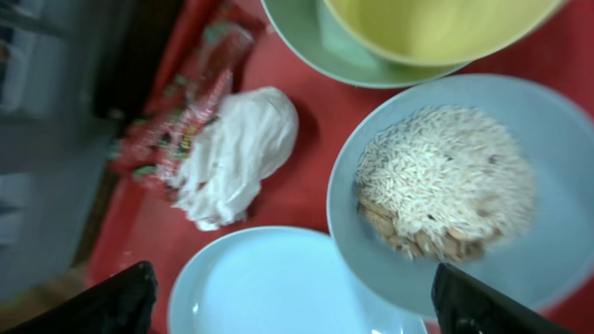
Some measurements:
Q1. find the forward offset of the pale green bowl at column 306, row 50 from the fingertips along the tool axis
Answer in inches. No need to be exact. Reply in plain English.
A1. Looking down the gripper's axis, the fingertips are behind the pale green bowl at column 306, row 50 by 3 inches.

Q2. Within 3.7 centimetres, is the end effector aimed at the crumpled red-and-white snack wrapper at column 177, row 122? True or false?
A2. false

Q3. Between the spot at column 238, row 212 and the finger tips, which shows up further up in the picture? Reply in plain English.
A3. The spot at column 238, row 212 is further up in the picture.

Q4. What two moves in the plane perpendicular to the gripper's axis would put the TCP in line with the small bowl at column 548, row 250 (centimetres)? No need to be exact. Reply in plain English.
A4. To line the gripper up with the small bowl at column 548, row 250 in its own frame, it should move 13 centimetres right and 3 centimetres down.

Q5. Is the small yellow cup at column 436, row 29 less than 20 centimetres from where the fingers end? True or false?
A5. true

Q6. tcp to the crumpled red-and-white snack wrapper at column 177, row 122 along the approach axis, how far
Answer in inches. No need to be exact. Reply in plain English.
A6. Along the gripper's pointing direction, the crumpled red-and-white snack wrapper at column 177, row 122 lies ahead of the fingertips by 5 inches.

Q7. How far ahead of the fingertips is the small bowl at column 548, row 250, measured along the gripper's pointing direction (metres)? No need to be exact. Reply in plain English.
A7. The gripper's remaining advance to be level with the small bowl at column 548, row 250 is 0.05 metres.

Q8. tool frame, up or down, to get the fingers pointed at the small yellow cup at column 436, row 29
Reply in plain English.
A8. To aim directly at the small yellow cup at column 436, row 29, the end effector must shift, in its own frame, up.

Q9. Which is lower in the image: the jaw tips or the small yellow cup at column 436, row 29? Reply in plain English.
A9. In the image, the jaw tips appear lower than the small yellow cup at column 436, row 29.

